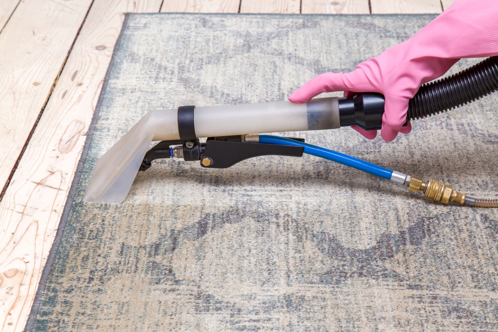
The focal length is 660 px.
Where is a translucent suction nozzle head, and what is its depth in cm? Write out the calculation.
Location: (129, 157)
Edge pixels: (89, 202), (171, 109)
Apparent span = √((171 - 89)² + (202 - 109)²) = 124 px
True span ≈ 16.9 cm
Depth = focal length · true span / apparent span = 660 · 16.9 / 124 = 90.0 cm
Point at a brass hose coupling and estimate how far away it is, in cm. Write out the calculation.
Location: (436, 190)
Edge pixels: (409, 181), (465, 200)
Apparent span = √((465 - 409)² + (200 - 181)²) = 59 px
True span ≈ 7.8 cm
Depth = focal length · true span / apparent span = 660 · 7.8 / 59 = 87.3 cm
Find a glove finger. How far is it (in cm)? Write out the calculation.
Location: (328, 85)
Edge pixels: (289, 96), (363, 75)
Apparent span = √((363 - 289)² + (96 - 75)²) = 77 px
True span ≈ 10.0 cm
Depth = focal length · true span / apparent span = 660 · 10.0 / 77 = 85.7 cm
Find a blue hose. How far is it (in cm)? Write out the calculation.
Location: (330, 156)
Edge pixels: (259, 135), (391, 174)
Apparent span = √((391 - 259)² + (174 - 135)²) = 138 px
True span ≈ 18.7 cm
Depth = focal length · true span / apparent span = 660 · 18.7 / 138 = 89.4 cm
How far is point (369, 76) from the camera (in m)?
0.831
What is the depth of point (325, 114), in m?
0.859
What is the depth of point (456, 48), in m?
0.805
